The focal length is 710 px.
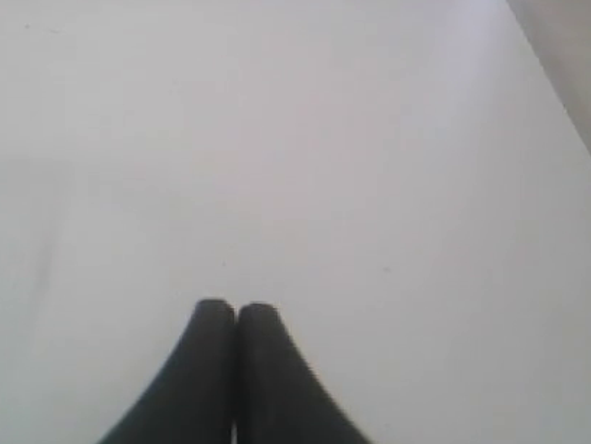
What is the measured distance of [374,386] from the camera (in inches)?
15.79

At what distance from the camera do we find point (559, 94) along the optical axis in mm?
580

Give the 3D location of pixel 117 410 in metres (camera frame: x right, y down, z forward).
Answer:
(-0.096, 0.100, 0.386)

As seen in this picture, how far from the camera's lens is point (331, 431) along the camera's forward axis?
3.06 inches

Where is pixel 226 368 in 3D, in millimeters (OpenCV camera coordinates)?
(-9, 19, 95)

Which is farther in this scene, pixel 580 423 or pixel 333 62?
pixel 333 62

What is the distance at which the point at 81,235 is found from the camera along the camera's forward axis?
46.2 cm

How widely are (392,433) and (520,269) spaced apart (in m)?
0.140

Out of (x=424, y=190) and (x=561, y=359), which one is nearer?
(x=561, y=359)

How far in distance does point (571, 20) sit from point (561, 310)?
1.076 ft

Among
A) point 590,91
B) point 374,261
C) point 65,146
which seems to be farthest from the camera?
point 590,91

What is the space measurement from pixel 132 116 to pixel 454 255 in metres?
0.259

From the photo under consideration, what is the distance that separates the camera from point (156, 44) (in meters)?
0.601

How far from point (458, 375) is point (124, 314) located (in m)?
0.193

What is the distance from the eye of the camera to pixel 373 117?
1.789 feet

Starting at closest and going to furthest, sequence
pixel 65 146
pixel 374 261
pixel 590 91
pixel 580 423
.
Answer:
pixel 580 423 < pixel 374 261 < pixel 65 146 < pixel 590 91

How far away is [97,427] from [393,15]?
17.24 inches

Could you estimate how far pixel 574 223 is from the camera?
0.482m

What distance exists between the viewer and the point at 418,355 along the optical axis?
415 millimetres

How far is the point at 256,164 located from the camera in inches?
20.04

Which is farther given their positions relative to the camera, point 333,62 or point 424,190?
point 333,62

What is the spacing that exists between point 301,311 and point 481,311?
105 mm

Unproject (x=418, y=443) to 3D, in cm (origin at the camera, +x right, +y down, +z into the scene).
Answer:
(6.1, 11.1, 38.1)
